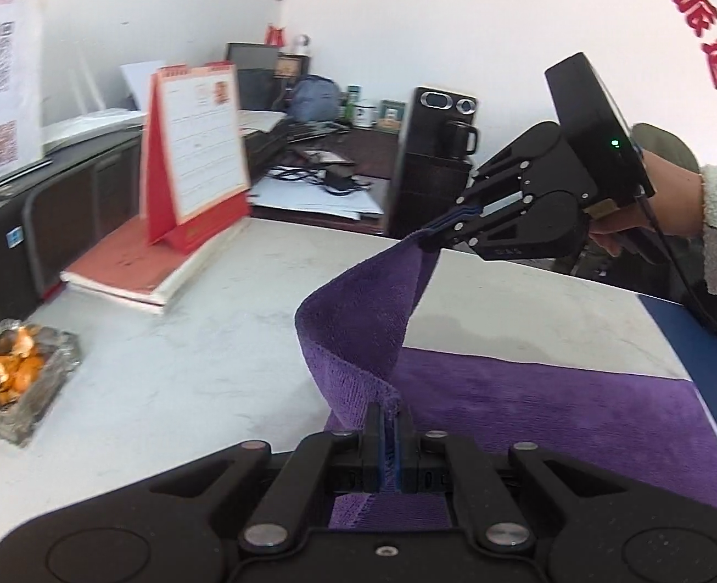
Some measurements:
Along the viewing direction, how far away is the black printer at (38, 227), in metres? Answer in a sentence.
The black printer at (38, 227) lies at roughly 0.398 metres from the camera.

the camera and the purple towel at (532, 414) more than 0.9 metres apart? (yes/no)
no

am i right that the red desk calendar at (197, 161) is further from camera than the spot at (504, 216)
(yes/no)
yes

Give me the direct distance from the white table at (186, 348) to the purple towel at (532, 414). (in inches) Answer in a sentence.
The real-world distance between the white table at (186, 348) and the purple towel at (532, 414) is approximately 14.8 inches.

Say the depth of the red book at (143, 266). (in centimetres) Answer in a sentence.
The red book at (143, 266) has a depth from the camera of 49.1 centimetres.

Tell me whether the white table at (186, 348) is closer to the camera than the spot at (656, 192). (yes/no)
no

